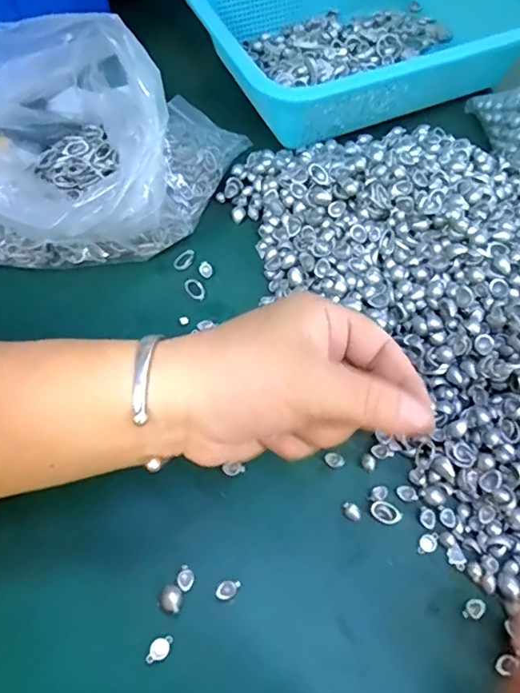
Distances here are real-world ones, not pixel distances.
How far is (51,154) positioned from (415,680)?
37.1 centimetres

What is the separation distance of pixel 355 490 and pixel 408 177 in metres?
0.20

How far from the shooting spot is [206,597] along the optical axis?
10.45 inches

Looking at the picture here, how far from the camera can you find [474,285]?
30.1cm

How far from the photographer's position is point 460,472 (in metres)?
0.28

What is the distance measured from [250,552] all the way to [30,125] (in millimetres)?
309

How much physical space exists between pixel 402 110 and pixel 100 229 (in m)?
0.27

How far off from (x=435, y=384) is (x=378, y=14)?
1.194ft

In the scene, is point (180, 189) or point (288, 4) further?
point (288, 4)

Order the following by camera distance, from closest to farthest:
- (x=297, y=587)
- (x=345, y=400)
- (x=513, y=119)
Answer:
(x=345, y=400) < (x=297, y=587) < (x=513, y=119)

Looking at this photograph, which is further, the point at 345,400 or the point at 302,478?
the point at 302,478

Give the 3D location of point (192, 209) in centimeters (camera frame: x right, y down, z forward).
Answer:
(-4.6, -9.5, 37.3)

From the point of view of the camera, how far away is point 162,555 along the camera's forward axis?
0.894 feet

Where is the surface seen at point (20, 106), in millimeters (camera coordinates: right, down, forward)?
(-157, -158, 361)

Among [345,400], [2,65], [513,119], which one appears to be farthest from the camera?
[513,119]

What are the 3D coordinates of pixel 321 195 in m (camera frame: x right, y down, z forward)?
(0.041, -0.100, 0.351)

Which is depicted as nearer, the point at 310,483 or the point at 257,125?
the point at 310,483

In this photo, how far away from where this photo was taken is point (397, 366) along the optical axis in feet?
0.76

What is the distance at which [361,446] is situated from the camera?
0.979ft

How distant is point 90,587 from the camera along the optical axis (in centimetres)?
26.9

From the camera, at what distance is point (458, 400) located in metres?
0.30

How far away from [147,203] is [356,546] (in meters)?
0.22

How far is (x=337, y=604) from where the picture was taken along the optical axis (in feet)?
0.87
